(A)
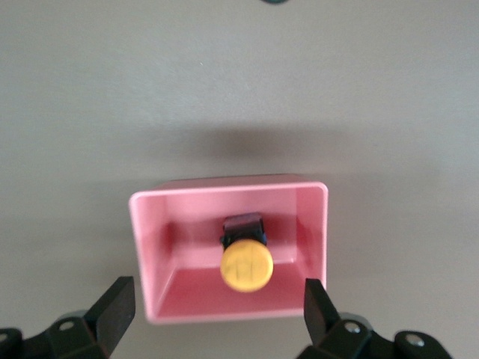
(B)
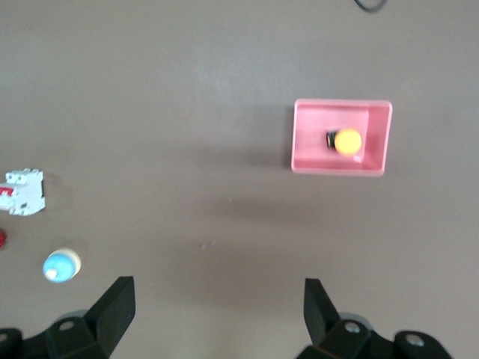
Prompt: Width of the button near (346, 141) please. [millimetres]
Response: 41 mm

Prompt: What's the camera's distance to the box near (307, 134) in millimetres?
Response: Looks like 511 mm.

